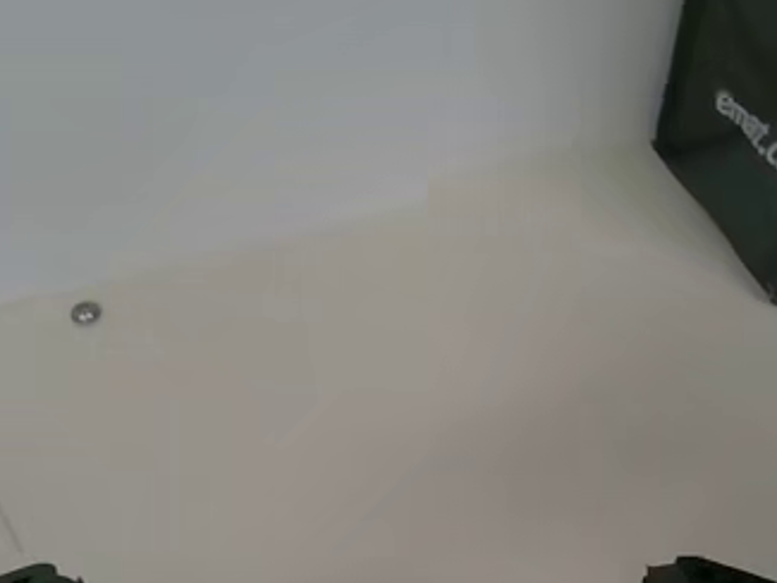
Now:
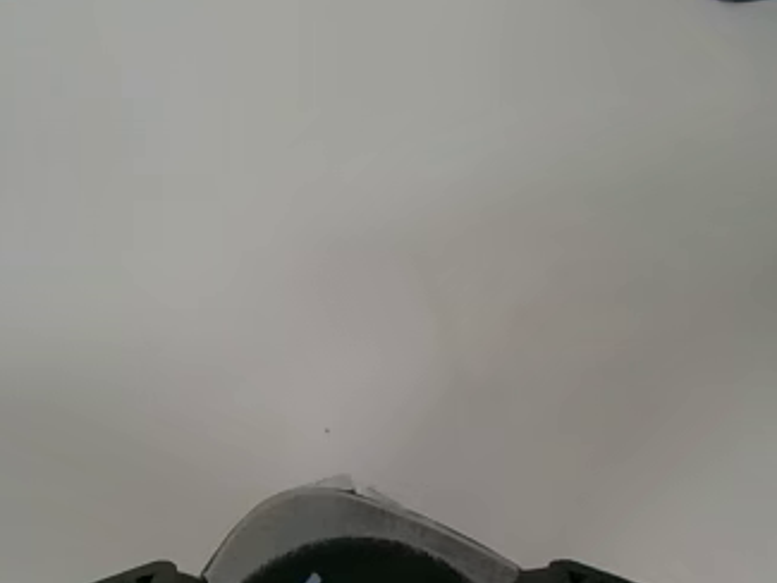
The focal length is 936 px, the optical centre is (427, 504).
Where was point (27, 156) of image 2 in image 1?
[307, 456]
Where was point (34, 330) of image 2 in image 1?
[326, 574]
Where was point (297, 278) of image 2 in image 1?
[513, 520]
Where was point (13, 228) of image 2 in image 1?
[303, 505]
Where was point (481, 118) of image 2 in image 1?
[625, 399]
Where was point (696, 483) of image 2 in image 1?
out of view
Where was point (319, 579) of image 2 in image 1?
moved
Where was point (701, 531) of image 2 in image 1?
out of view
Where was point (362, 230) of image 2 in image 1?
[554, 483]
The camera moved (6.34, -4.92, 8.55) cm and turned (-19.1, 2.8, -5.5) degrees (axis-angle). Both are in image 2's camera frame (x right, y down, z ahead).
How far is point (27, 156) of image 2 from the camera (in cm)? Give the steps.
In image 1: (307, 456)
Lens distortion: small
Corrected for the turn = (307, 456) rotated by (19.1, -2.8, 5.5) degrees = (270, 109)
Parallax in x = 270 − 27 = 243 px
Pixels from centre = 270 − 427 = -157 px
Depth = (focal length × move right − pixels from centre × move ahead) ÷ parallax = (936 × 6.34 − (-157) × 8.55) ÷ 243 = (5934.24 − (-1342.35)) ÷ 243 = 7276.59 ÷ 243 = 29.9 cm
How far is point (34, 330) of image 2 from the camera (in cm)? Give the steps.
In image 1: (326, 574)
Lens distortion: small
Corrected for the turn = (326, 574) rotated by (19.1, -2.8, 5.5) degrees = (284, 243)
Parallax in x = 284 − 34 = 250 px
Pixels from centre = 284 − 427 = -143 px
Depth = (focal length × move right − pixels from centre × move ahead) ÷ parallax = (936 × 6.34 − (-143) × 8.55) ÷ 250 = (5934.24 − (-1222.65)) ÷ 250 = 7156.89 ÷ 250 = 28.6 cm
